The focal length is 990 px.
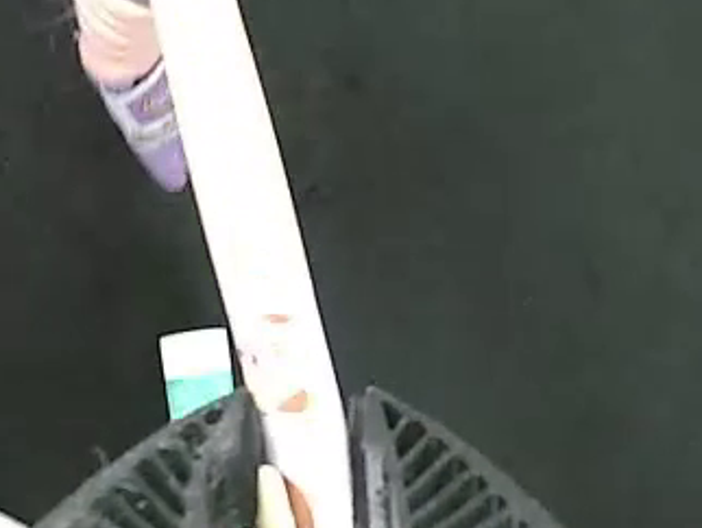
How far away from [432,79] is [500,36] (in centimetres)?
3.0

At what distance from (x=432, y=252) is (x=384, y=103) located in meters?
0.052

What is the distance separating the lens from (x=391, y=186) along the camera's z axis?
1.066ft

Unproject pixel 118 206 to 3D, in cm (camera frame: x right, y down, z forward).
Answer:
(-7.1, -1.8, 30.5)

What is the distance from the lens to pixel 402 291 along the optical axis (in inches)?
12.64

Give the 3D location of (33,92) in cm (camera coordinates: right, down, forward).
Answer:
(-9.7, -5.2, 30.4)

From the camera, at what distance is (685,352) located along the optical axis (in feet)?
1.114

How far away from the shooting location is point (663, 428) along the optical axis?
1.097 feet

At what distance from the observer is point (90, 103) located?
30.7 cm

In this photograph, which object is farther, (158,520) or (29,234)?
(29,234)

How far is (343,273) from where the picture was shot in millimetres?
317

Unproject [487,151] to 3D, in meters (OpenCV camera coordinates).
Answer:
(0.046, -0.038, 0.334)

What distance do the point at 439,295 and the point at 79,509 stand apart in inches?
8.89

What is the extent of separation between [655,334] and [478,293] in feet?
0.212

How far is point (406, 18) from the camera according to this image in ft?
1.094

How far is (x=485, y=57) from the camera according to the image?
0.338 metres

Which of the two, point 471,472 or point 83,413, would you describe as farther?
point 83,413

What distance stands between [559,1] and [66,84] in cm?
17.0

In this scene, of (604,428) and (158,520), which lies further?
(604,428)

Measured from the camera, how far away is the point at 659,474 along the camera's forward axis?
33.2 cm
